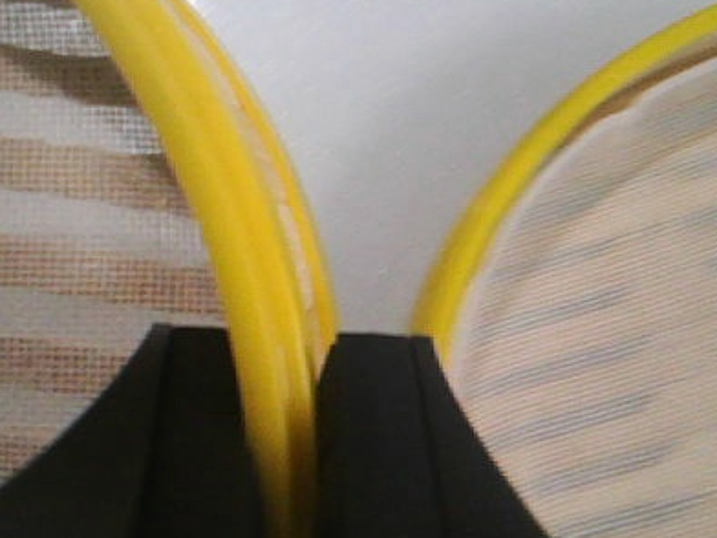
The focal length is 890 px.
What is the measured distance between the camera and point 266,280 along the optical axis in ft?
0.32

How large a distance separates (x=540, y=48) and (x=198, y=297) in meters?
0.18

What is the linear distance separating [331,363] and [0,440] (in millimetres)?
76

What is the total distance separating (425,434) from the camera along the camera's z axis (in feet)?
0.31

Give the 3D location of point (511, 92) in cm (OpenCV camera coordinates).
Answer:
(4.8, -5.6, 28.4)

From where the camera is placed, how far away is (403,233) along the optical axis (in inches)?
10.98

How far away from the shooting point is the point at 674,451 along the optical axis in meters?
0.24

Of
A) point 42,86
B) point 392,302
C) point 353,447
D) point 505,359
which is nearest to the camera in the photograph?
point 353,447

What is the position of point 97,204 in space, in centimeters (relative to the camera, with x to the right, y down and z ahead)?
(-4.5, -1.1, 15.2)

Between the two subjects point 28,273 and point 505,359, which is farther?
point 505,359

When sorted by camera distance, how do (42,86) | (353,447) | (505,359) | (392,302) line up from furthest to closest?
1. (392,302)
2. (505,359)
3. (42,86)
4. (353,447)

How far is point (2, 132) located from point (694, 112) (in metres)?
0.18

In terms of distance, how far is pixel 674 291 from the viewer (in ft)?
0.81

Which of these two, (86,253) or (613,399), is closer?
(86,253)

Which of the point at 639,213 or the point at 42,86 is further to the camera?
the point at 639,213

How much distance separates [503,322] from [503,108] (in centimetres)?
7.7

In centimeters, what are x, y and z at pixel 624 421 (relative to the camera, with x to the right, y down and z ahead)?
(6.9, 3.9, 24.4)

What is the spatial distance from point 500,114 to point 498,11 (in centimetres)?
3.4

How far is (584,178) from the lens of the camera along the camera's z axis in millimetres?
243

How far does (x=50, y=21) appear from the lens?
0.15 meters

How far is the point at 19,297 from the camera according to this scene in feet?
0.51

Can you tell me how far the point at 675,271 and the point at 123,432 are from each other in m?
0.19

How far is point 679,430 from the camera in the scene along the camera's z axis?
244mm
